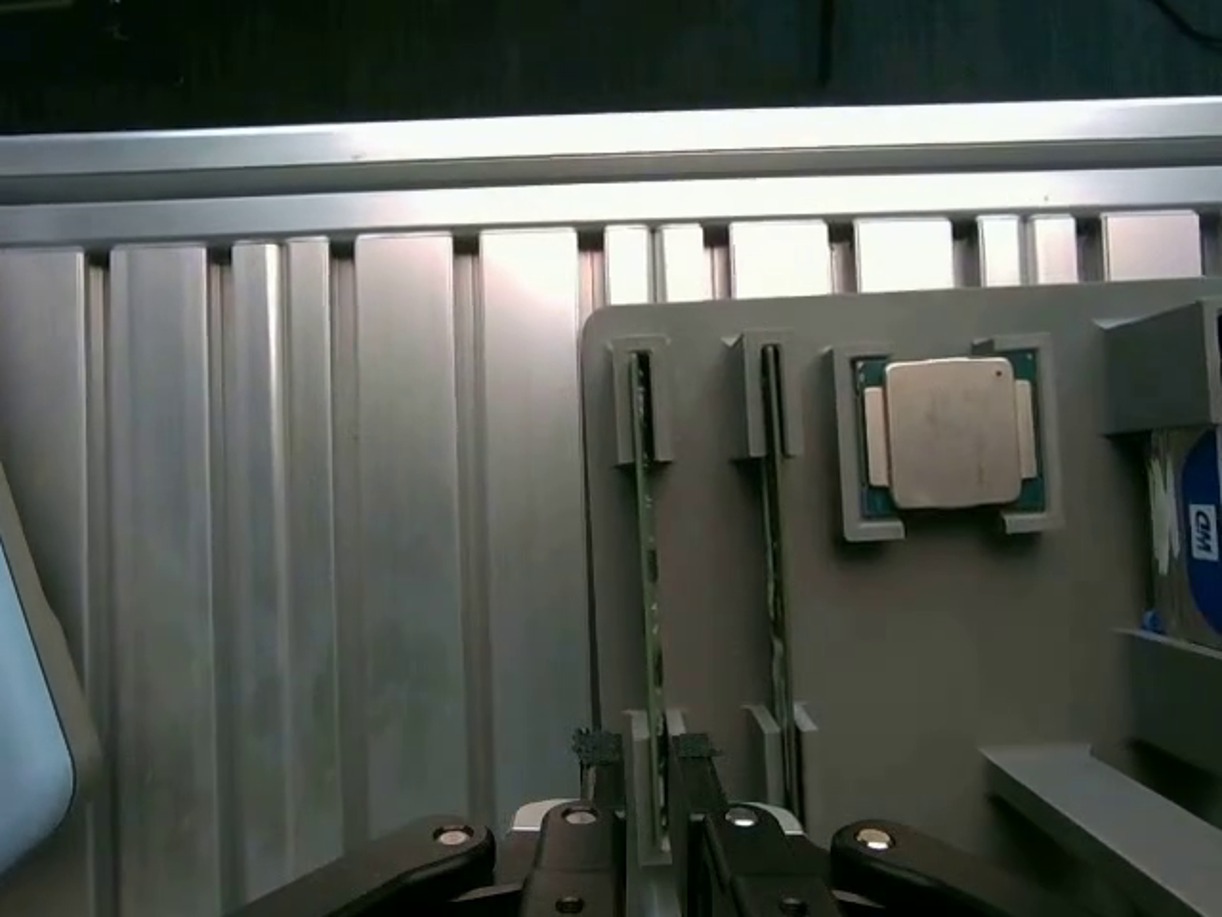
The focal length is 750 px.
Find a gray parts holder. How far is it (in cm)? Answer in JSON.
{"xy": [951, 640], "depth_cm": 22.8}
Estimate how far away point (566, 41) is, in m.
1.090
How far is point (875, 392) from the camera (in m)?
0.218
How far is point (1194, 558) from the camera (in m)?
0.206
